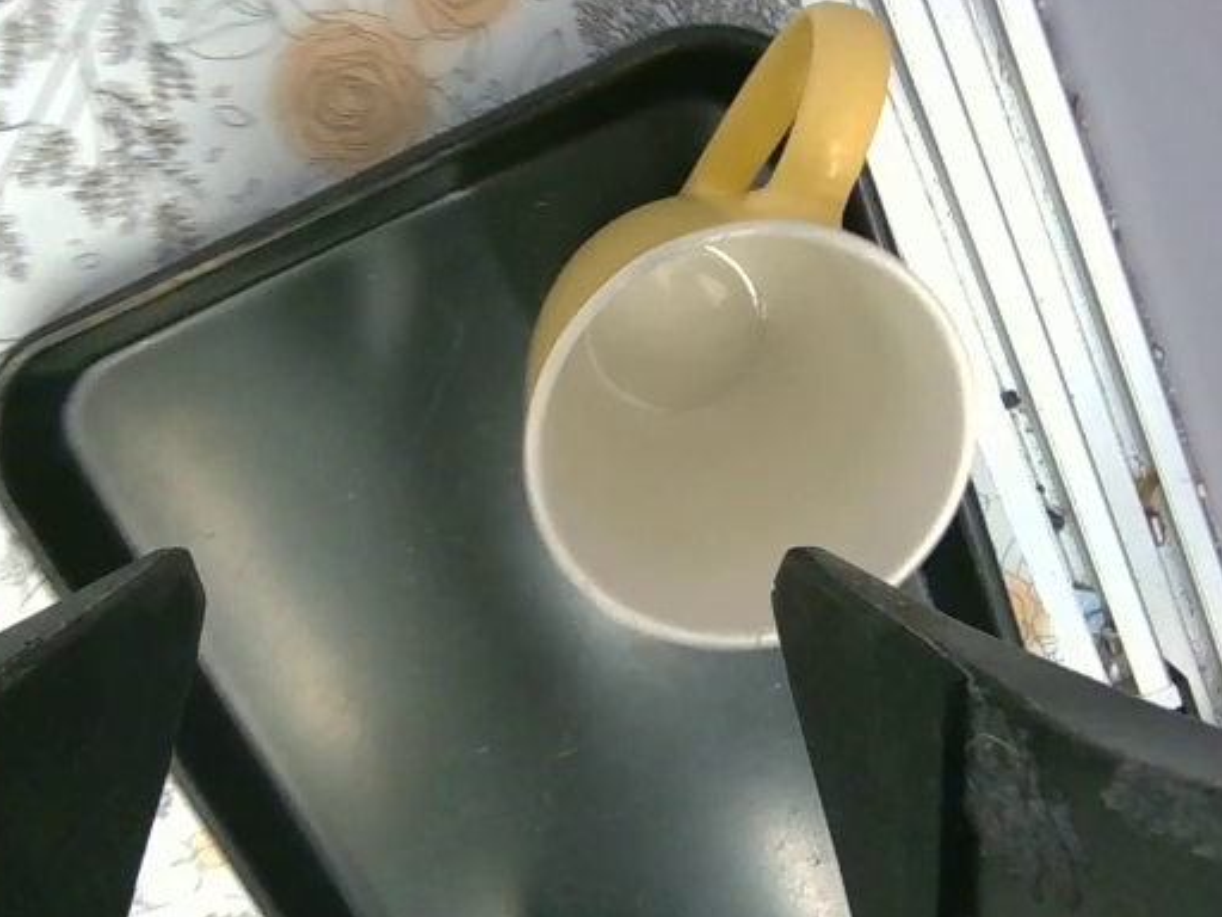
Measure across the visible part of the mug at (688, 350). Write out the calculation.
Real span ≈ 7.1 cm
Opposite edges: (526, 390), (929, 291)
Span in pixels = sqrt((929 - 526)^2 + (390 - 291)^2) = 415 px
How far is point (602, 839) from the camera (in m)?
0.34
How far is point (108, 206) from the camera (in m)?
0.28
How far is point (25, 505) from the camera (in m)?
0.28
